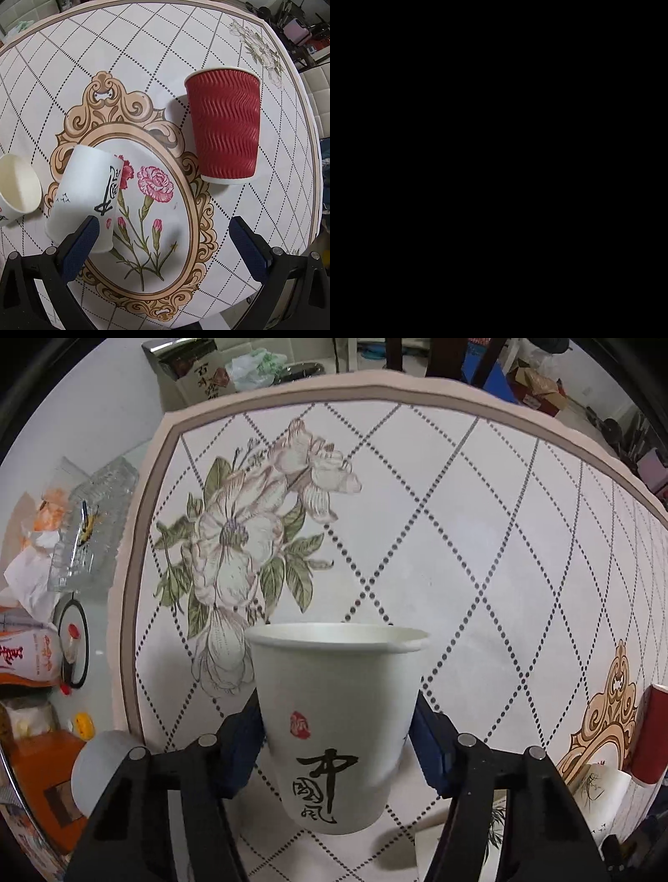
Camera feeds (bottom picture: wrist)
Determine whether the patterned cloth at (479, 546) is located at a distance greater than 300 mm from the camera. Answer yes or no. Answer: no
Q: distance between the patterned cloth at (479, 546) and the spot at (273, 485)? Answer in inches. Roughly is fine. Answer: Close to 5 in.
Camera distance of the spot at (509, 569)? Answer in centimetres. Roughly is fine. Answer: About 13 cm.
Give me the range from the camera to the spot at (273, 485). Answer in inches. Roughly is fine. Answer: Roughly 6 in from the viewpoint.
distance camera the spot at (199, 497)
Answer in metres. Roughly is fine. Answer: About 0.15 m from the camera.
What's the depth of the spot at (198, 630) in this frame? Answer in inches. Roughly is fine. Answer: 6 in, roughly.
